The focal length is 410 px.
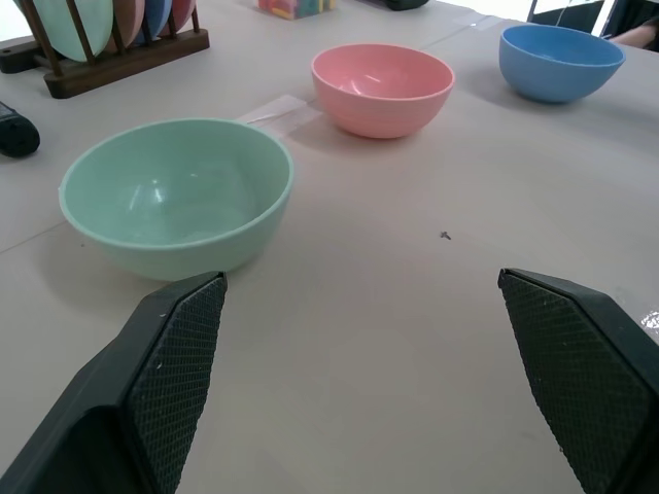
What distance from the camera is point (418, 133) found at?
0.39 meters

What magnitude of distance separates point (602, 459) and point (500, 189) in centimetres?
29.7

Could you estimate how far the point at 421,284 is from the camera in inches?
10.04

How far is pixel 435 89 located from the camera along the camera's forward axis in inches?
15.07

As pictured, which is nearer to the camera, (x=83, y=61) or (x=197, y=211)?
(x=197, y=211)

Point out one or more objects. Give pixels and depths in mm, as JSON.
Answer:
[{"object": "green bowl", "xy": [176, 197], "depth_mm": 292}]

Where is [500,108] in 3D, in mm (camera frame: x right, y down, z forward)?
(188, -156, 442)

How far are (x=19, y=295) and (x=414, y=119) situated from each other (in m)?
0.32

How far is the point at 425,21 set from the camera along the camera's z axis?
67.0 centimetres

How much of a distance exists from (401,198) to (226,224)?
0.14 m

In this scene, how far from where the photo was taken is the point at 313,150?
0.37 meters

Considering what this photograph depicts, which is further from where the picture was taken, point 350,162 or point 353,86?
point 353,86

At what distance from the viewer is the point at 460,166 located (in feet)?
1.16

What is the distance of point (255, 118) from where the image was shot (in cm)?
40.5

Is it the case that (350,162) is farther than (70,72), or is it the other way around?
(70,72)

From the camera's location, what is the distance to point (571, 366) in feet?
0.24

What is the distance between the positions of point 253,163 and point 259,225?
82 millimetres

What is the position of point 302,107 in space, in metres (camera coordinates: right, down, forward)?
(-0.028, -0.150, 0.426)
